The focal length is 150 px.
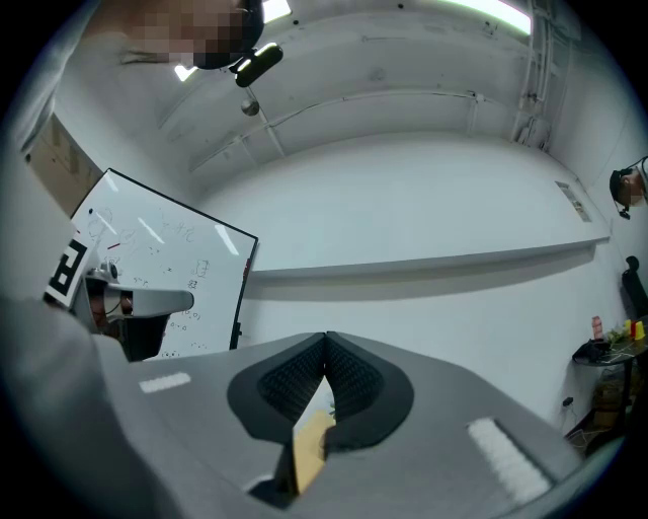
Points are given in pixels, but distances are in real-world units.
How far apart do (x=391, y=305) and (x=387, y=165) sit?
3.490 feet

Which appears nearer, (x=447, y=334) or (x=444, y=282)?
(x=447, y=334)

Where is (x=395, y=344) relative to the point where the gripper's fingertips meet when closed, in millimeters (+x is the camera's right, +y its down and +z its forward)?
(345, 378, 548)

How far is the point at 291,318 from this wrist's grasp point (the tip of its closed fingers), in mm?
849

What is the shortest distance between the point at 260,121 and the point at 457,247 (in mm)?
2333

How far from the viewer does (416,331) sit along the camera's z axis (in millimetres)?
653

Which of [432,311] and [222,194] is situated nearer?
[432,311]

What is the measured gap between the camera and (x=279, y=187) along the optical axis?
1.357 metres

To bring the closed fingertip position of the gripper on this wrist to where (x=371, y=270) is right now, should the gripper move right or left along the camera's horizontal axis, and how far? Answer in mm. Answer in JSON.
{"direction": "right", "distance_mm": 248}

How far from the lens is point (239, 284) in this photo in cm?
82.4

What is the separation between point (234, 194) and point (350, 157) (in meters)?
1.411

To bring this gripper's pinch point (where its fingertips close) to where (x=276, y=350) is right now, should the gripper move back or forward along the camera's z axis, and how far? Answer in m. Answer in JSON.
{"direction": "back", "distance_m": 0.028}

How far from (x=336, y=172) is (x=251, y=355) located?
138.1 cm

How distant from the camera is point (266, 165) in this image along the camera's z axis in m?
1.767

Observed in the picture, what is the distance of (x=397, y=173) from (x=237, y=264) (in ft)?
4.184

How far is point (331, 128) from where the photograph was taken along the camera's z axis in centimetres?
144.0

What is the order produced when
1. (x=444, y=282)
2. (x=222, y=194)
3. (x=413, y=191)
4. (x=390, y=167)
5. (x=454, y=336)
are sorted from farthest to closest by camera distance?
(x=222, y=194), (x=390, y=167), (x=413, y=191), (x=444, y=282), (x=454, y=336)

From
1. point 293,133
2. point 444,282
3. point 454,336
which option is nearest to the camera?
point 454,336

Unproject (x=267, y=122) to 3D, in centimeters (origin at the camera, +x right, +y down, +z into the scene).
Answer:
(-65.5, -149.6, 131.5)

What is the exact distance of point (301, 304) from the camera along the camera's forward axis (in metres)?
0.895

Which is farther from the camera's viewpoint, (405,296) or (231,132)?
(231,132)

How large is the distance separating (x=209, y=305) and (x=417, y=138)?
87.81 inches

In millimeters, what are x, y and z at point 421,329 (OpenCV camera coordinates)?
(475, 368, 649)

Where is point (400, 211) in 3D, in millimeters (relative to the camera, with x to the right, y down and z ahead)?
(437, -267, 836)

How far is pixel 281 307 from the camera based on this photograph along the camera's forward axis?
0.918 m

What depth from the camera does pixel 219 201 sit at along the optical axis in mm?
1703

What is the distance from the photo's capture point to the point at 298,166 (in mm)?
1472
